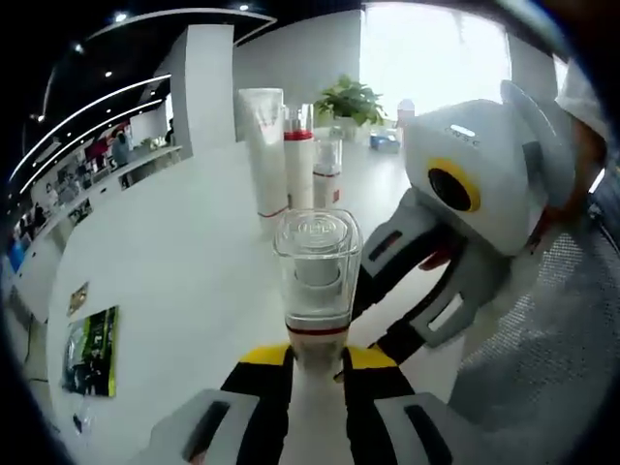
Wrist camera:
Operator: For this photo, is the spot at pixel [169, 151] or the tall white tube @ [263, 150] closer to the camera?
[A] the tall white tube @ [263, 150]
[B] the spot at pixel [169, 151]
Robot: [A]
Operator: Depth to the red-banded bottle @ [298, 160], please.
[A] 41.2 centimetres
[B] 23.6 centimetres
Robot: [B]
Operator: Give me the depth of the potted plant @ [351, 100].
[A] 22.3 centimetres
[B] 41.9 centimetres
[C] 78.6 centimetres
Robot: [C]
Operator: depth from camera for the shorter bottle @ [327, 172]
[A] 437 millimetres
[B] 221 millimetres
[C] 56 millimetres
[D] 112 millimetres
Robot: [B]
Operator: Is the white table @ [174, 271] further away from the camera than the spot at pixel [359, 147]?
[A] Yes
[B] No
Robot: [B]
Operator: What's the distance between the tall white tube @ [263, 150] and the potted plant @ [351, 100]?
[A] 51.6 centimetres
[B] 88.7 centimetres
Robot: [B]
